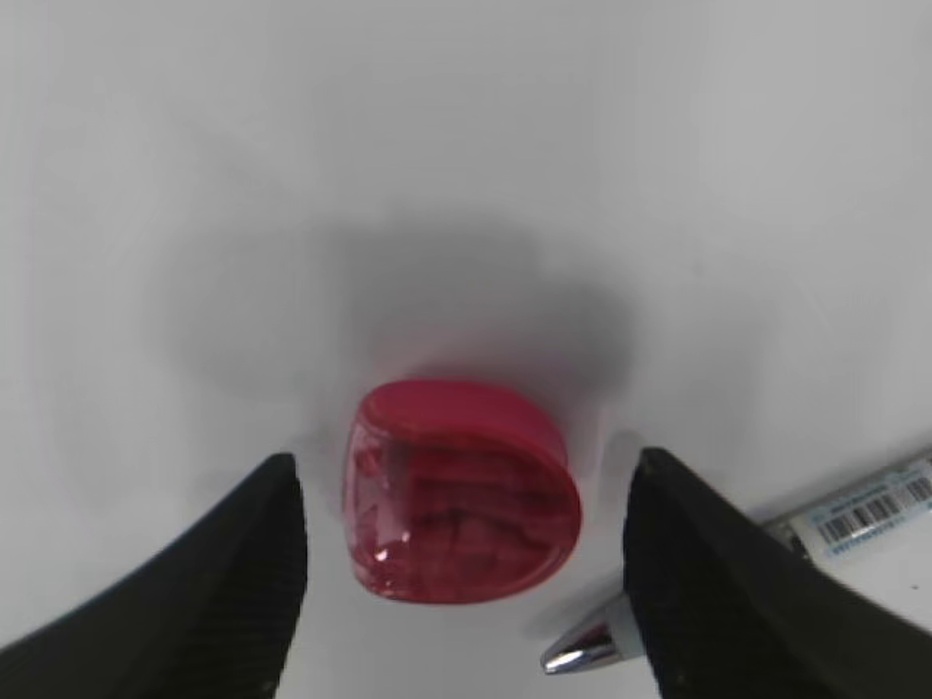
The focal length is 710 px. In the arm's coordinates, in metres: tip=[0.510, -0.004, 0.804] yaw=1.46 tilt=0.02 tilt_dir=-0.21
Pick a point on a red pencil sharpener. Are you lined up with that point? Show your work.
Red pencil sharpener: pixel (459, 490)
Going straight down, the gripper lands at: (462, 472)
Gap right in the picture ~ 0.000 m
Gap up in the picture ~ -0.003 m
Picture right, in the arm's axes = (cos(yaw), sin(yaw)) = (cos(1.46), sin(1.46)) = (0.111, 0.994)
Picture up, in the arm's axes = (-sin(yaw), cos(yaw)) = (-0.994, 0.111)
Move = gap right * picture right + gap up * picture up = 0.000 * (0.111, 0.994) + (-0.003) * (-0.994, 0.111) = (0.003, 0.000) m
New position = tip + move = (0.510, -0.004) + (0.003, 0.000) = (0.513, -0.004) m
Length of the move = sqrt(0.003**2 + 0.000**2) = 0.003 m
Lined up (within 0.02 m)? 0.003 < 0.02, so yes
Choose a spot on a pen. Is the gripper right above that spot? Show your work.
Pen: pixel (583, 644)
Going straight down, the gripper lands at: (462, 472)
Gap right in the picture ~ 0.025 m
Gap up in the picture ~ -0.045 m
Picture right, in the arm's axes = (cos(yaw), sin(yaw)) = (cos(1.46), sin(1.46)) = (0.111, 0.994)
Picture up, in the arm's axes = (-sin(yaw), cos(yaw)) = (-0.994, 0.111)
Move = gap right * picture right + gap up * picture up = 0.025 * (0.111, 0.994) + (-0.045) * (-0.994, 0.111) = (0.048, 0.020) m
New position = tip + move = (0.510, -0.004) + (0.048, 0.020) = (0.558, 0.016) m
Length of the move = sqrt(0.048**2 + 0.020**2) = 0.052 m
Lined up (within 0.02 m)? 0.052 >= 0.02, so no
